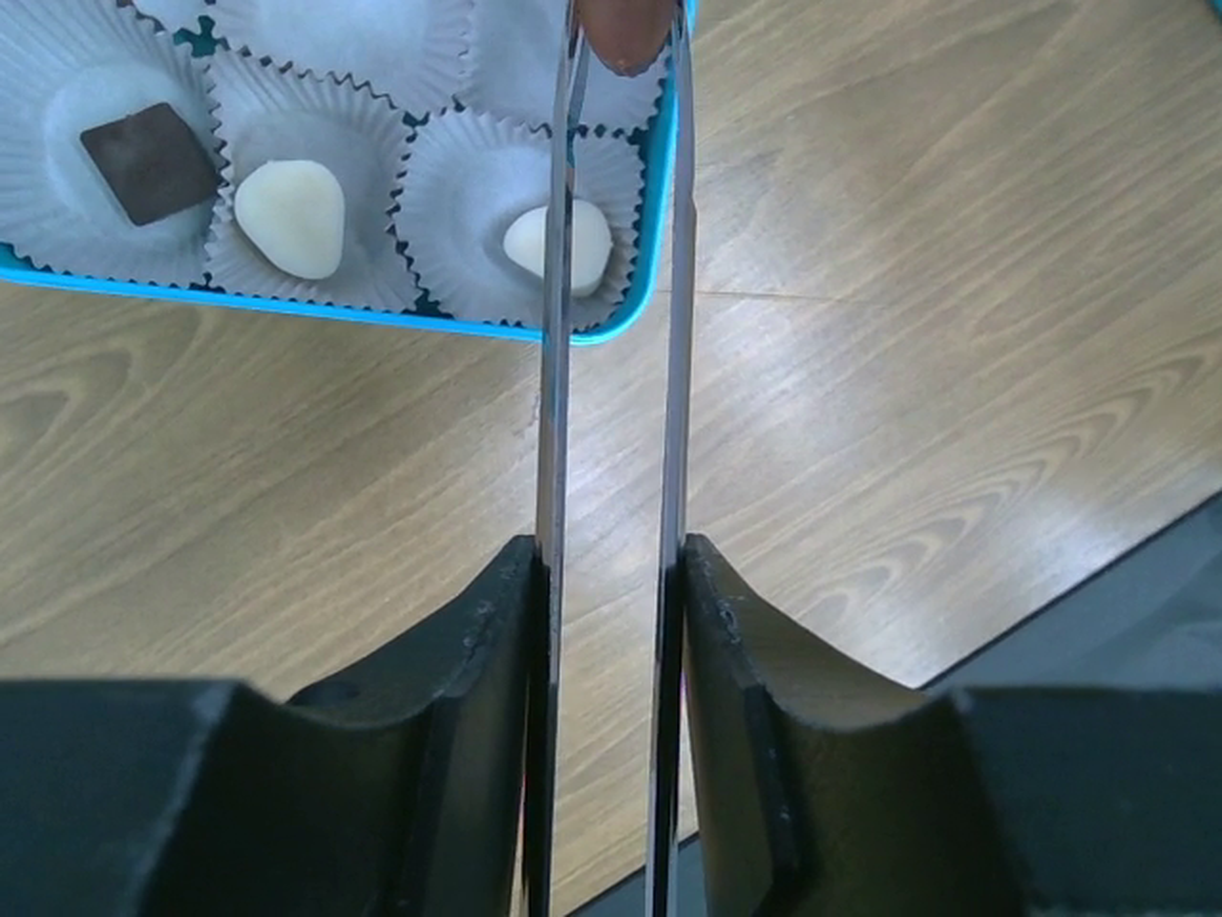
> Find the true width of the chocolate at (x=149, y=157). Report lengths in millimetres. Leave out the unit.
28
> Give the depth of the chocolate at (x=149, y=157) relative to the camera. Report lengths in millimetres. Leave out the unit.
213
